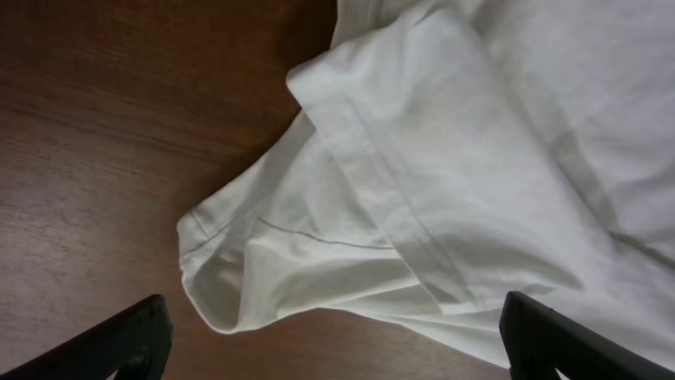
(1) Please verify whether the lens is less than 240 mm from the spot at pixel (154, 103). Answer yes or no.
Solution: Yes
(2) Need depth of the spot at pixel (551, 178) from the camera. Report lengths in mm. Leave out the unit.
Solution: 173
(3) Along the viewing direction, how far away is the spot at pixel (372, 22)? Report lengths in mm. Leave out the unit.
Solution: 153
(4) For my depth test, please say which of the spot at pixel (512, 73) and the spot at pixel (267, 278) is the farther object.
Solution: spot at pixel (267, 278)
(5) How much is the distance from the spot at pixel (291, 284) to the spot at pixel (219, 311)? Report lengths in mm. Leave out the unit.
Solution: 46
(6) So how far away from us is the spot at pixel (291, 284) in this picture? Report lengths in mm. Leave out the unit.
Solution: 199
